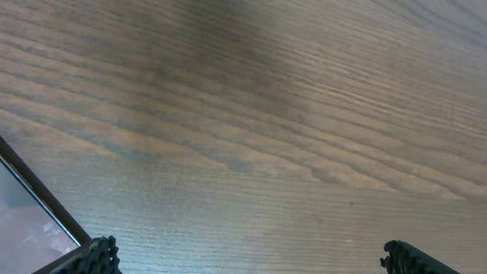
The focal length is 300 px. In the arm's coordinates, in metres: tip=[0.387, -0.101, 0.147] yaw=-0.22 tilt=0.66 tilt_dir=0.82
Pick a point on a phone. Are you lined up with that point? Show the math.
Phone: pixel (17, 237)
Where the gripper would land if lowered straight down: (186, 211)
Offset right in the picture ≈ -0.109 m
Offset up in the picture ≈ -0.014 m
Picture right, in the arm's axes = (cos(yaw), sin(yaw)) = (cos(-0.22), sin(-0.22)) = (0.976, -0.218)
Picture up, in the arm's axes = (-sin(yaw), cos(yaw)) = (0.218, 0.976)
Move = offset right × picture right + offset up × picture up = -0.109 × (0.976, -0.218) + (-0.014) × (0.218, 0.976) = (-0.109, 0.010) m
Goal = tip + move = (0.387, -0.101) + (-0.109, 0.010) = (0.278, -0.091) m
Distance to move = √((-0.109)² + 0.010²) = 0.109 m
Lined up (within 0.02 m)? 0.109 ≥ 0.02, so no
